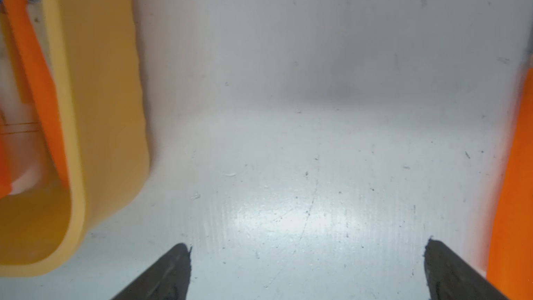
Which side of the orange-handled sickle seen at <39, 78>, left or right as the camera sees it, would you poke so that it slides farther from the orange handle seen at <514, 260>?
A: left
B: right
B
From the camera's view, does putting your hand on the right side of the orange handle seen at <514, 260> and pushing move the orange handle seen at <514, 260> toward the orange-handled sickle seen at <39, 78>?
A: yes
B: no
A
With a gradient filter shading the upper part of the frame, which of the orange-handled sickle seen at <39, 78> or the orange handle seen at <514, 260> receives heavier shading?
A: the orange handle
B: the orange-handled sickle
B
